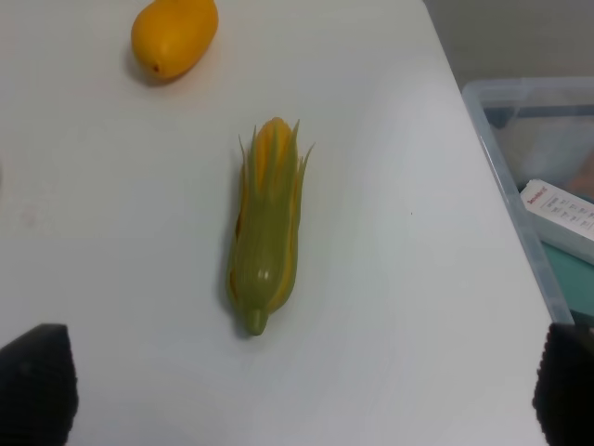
camera depth of the spot at pixel (80, 400) - 0.364 meters
the spot at pixel (559, 409) distance from lens - 0.112 meters
estimated depth of the spot at pixel (32, 397) - 0.100 meters
depth to the spot at pixel (239, 384) - 0.373 meters
camera range to the spot at pixel (290, 39) - 0.579 meters
the spot at pixel (60, 25) camera distance - 0.572 meters
viewer distance to the spot at pixel (56, 103) - 0.509 meters
